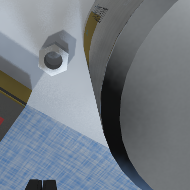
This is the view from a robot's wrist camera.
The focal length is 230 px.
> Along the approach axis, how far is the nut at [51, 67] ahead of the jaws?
roughly 7.2 cm
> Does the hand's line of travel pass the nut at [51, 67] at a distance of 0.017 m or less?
no
